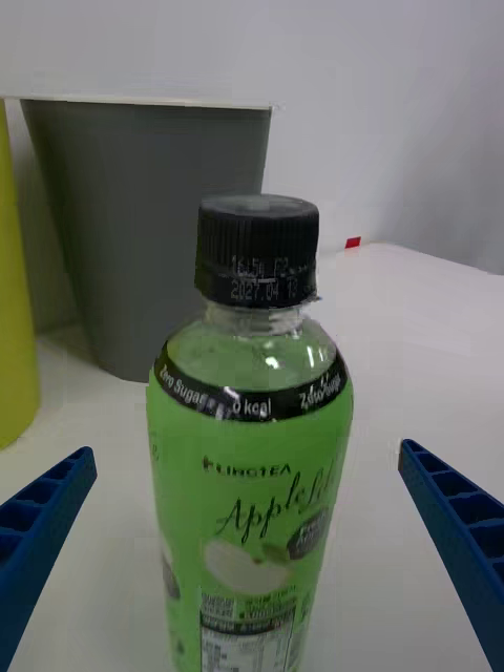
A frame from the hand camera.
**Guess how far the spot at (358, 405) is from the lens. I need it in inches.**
Approximately 14.6 in.

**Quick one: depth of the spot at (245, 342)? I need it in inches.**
Approximately 4.2 in.

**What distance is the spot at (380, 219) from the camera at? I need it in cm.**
Approximately 80.6 cm.

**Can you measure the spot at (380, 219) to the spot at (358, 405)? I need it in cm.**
Approximately 54.7 cm.

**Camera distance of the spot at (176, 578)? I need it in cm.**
Approximately 13.8 cm.

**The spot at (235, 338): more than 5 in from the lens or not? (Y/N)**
N.

